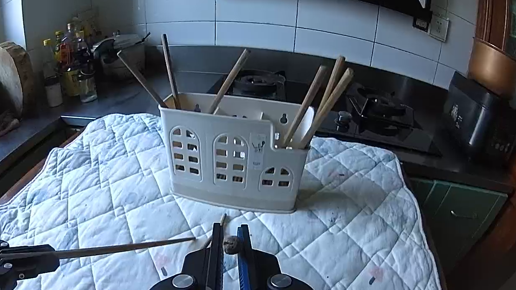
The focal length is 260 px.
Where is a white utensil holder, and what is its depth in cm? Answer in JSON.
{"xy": [226, 159], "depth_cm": 32.8}
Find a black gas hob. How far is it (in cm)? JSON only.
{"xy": [368, 115], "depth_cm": 70.3}
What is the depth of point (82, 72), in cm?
75.2
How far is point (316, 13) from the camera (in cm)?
82.9
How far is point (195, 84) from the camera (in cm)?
91.0
